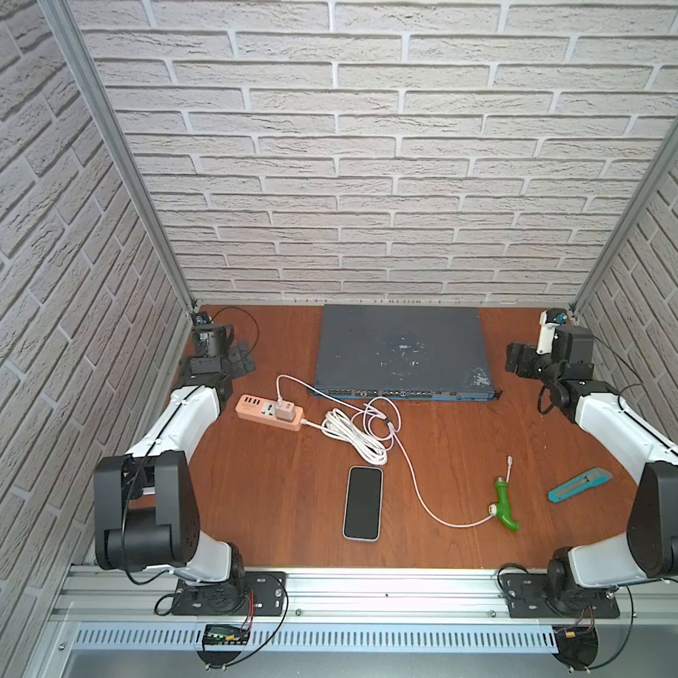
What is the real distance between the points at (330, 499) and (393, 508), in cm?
13.4
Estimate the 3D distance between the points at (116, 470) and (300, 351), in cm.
69.3
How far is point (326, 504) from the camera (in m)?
0.864
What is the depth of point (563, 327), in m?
0.731
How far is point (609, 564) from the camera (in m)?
0.567
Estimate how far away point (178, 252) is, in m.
1.127
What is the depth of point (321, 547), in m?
0.812
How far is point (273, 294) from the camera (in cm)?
125.2
